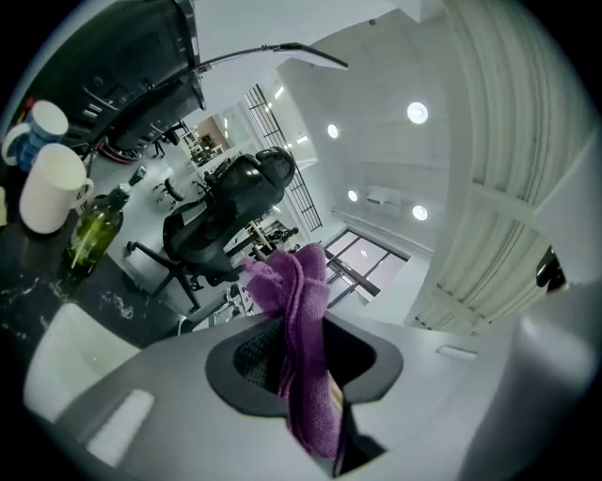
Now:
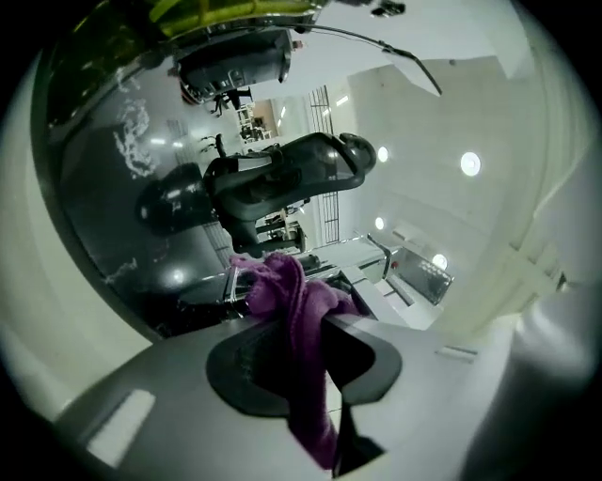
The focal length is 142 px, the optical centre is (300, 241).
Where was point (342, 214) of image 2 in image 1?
[316, 199]
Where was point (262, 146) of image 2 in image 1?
[215, 165]
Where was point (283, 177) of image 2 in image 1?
[222, 213]
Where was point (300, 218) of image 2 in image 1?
[279, 217]
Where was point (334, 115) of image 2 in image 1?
[275, 109]
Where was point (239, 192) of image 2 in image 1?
[192, 241]
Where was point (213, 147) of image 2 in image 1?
[166, 194]
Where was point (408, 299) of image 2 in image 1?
[404, 255]
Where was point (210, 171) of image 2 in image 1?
[165, 231]
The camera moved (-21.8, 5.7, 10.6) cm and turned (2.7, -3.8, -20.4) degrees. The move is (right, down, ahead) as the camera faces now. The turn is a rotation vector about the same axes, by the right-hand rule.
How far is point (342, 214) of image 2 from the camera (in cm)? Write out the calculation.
Match in image 1: (316, 199)
Lens distortion: small
Corrected for the turn = (316, 199) rotated by (-2.7, 3.8, 20.4) degrees = (338, 215)
Shift in x = 338 - 342 = -4 px, too small to triangulate
Estimated depth ≈ 640.1 cm
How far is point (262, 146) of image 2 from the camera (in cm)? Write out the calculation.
Match in image 1: (215, 165)
Lens distortion: too large to triangulate
Estimated depth ≈ 405.9 cm
